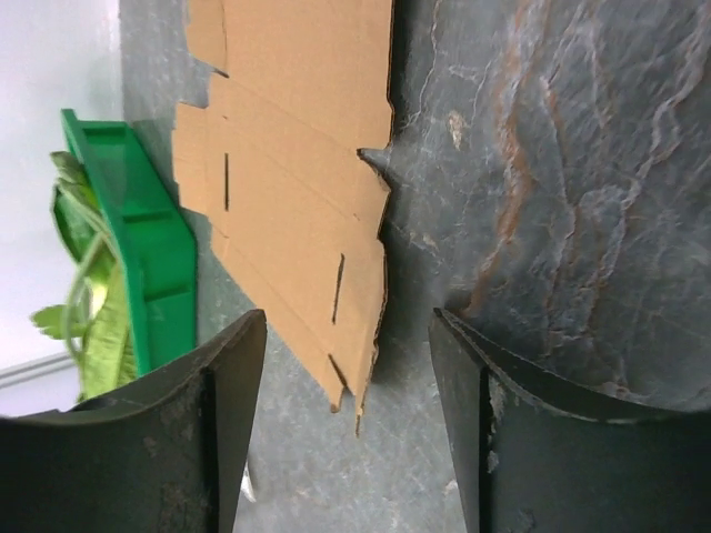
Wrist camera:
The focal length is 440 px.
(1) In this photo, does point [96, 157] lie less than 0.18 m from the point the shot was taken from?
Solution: no
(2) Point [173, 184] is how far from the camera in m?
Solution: 0.389 m
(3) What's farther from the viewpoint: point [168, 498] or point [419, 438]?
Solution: point [419, 438]
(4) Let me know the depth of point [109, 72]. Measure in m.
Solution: 0.481 m
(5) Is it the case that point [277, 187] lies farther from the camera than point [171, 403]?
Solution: yes
